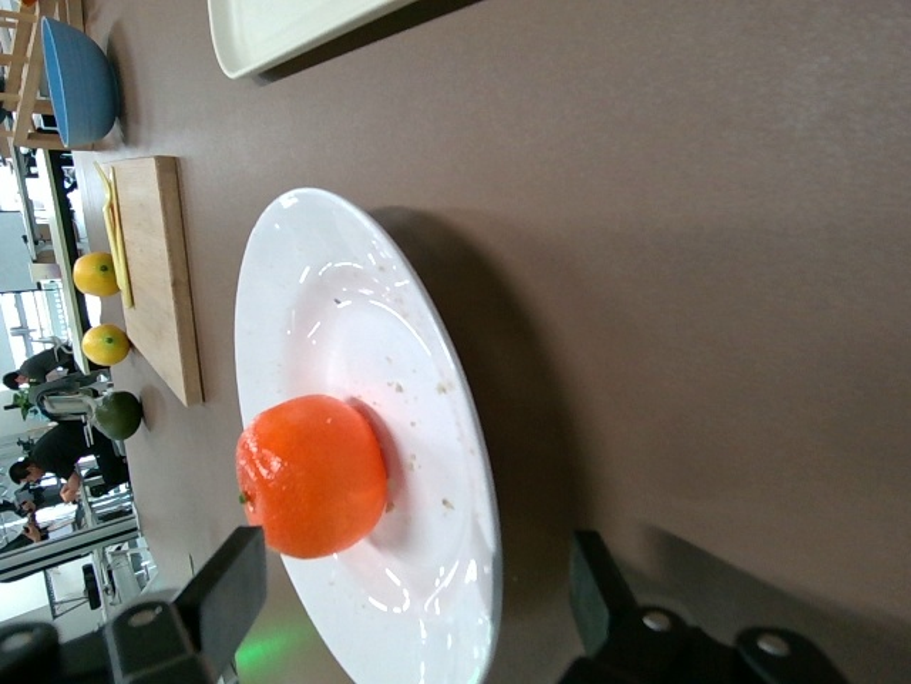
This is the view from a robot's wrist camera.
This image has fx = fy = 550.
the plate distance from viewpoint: 25.3 cm
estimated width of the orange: 6.8 cm
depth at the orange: 22.6 cm
